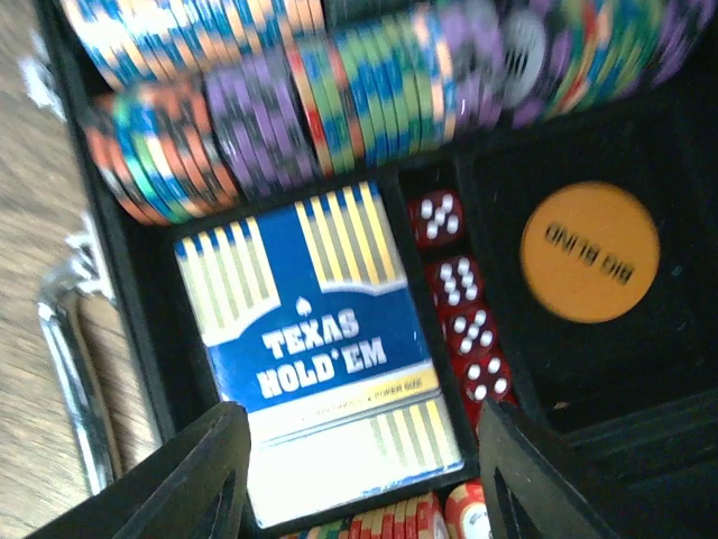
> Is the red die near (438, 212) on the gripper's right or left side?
right
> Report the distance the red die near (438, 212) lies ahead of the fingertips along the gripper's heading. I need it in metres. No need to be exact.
0.07
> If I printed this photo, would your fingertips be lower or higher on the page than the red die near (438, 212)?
lower
